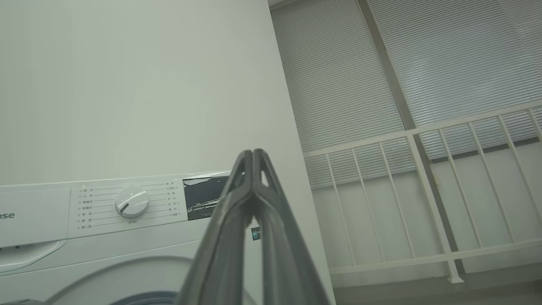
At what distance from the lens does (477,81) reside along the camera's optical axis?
158.8 centimetres

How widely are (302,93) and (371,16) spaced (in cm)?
77.4

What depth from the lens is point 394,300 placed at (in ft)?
5.141

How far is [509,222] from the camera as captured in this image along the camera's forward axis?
1.511m

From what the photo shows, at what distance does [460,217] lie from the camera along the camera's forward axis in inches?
63.56

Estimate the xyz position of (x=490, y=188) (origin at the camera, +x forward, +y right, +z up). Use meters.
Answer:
(1.565, 1.423, -0.235)

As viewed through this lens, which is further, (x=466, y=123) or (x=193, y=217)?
(x=466, y=123)

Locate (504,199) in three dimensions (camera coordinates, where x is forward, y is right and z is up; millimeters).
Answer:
(1532, 1488, -301)

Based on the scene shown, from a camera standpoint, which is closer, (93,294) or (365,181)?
(93,294)

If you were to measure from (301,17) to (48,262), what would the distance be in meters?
2.154

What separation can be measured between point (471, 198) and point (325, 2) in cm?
178.0

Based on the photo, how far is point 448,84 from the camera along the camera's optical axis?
5.365 ft

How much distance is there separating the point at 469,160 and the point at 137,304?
6.507 feet

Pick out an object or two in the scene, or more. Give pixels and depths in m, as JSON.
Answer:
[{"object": "white railing", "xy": [430, 178], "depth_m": 1.669}]

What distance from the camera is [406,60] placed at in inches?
67.44

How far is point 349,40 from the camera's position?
183.2cm

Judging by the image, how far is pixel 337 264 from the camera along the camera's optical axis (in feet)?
6.078
